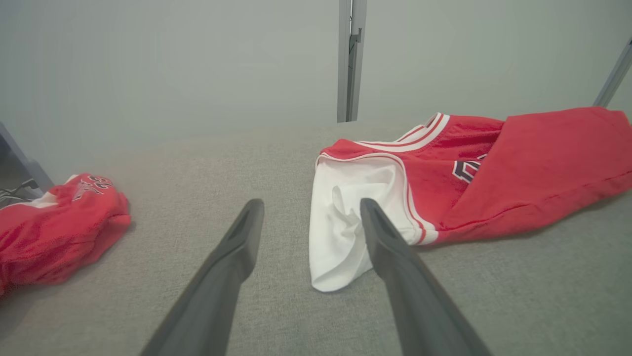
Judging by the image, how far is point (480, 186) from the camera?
20.9cm

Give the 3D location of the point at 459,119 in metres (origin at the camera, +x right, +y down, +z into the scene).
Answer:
(0.182, -0.088, 0.303)

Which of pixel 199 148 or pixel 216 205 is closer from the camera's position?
pixel 216 205

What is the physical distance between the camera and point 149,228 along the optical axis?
0.23m

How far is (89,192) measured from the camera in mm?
222

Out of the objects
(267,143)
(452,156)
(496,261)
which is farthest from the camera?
(267,143)

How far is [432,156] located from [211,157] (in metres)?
0.29

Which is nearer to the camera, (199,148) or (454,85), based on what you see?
(199,148)

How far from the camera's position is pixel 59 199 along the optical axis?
237mm

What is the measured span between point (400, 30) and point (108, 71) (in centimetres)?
77.1

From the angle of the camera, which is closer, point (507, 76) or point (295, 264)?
point (295, 264)

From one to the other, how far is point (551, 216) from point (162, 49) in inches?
31.24

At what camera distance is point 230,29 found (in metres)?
0.59

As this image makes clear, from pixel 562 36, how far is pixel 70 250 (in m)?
1.21

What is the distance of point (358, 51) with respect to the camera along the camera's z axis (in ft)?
2.19

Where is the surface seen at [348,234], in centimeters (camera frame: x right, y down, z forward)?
(2.5, 3.4, 18.3)

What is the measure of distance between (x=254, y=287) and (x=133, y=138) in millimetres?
753

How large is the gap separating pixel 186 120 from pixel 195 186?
0.52 metres

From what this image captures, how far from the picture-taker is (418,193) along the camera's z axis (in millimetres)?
230

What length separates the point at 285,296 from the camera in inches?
6.76

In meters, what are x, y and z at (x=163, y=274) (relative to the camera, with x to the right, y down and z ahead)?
(-0.120, 0.067, 0.188)

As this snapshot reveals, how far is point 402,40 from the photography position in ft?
2.18

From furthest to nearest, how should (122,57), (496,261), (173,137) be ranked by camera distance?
(173,137), (122,57), (496,261)
